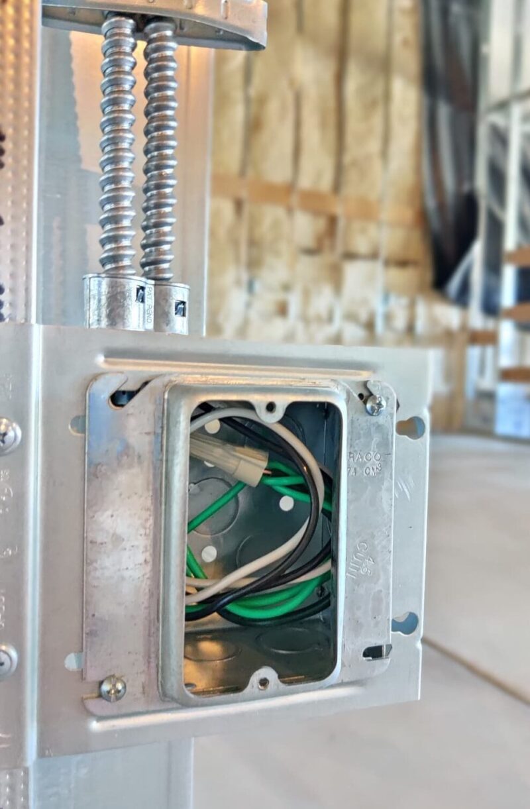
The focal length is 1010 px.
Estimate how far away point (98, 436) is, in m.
0.306
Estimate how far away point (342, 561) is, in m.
0.331
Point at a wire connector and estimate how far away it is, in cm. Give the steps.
Pixel: (230, 458)
Endpoints: (189, 442), (264, 471)
Apparent size = sqrt((264 - 189)^2 + (471 - 442)^2) = 80 px
Physical size ≈ 2.7 cm
Distance = focal length * physical size / apparent size = 1010 * 2.7 / 80 = 34.1 cm
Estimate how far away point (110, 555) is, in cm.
31.0
